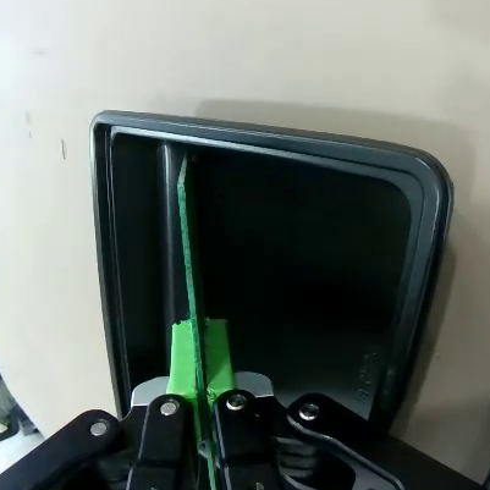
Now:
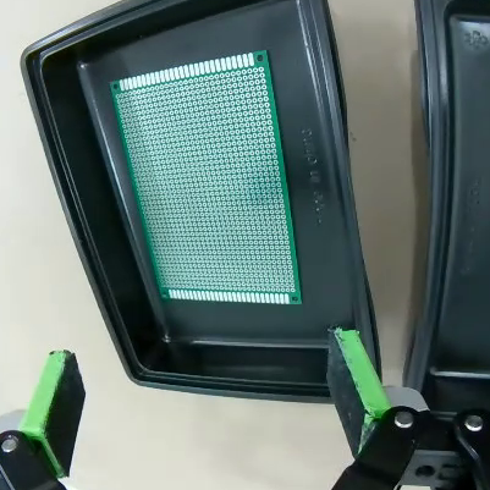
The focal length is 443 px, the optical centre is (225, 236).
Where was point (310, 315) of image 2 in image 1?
out of view
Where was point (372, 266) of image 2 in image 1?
hidden
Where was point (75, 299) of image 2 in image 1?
hidden
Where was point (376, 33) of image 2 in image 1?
out of view
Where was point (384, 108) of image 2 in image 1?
[486, 335]
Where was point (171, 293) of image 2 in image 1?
hidden
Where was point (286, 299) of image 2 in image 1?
hidden
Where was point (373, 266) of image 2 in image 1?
hidden
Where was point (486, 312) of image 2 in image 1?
out of view
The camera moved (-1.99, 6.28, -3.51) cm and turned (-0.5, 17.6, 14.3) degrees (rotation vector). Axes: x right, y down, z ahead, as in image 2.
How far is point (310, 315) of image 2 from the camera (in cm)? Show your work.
Same point in image 1: out of view, so can't triangulate
Depth ≈ 21.2 cm
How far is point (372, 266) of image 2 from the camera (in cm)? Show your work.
Same point in image 1: hidden, so can't triangulate
Depth ≈ 19.0 cm
